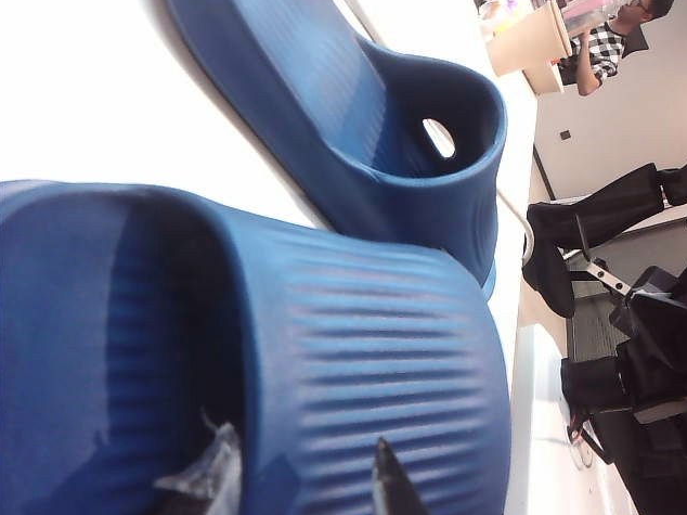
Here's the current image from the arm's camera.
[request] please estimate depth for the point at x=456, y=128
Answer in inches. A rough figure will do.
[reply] 12 in
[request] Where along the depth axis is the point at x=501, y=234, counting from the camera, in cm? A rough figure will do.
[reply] 51 cm
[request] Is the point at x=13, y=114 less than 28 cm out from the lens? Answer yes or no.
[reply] Yes
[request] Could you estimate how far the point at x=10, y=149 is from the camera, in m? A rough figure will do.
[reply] 0.13 m
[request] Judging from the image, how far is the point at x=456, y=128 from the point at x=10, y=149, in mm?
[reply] 230 mm
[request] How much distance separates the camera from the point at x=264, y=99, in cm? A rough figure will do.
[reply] 20 cm
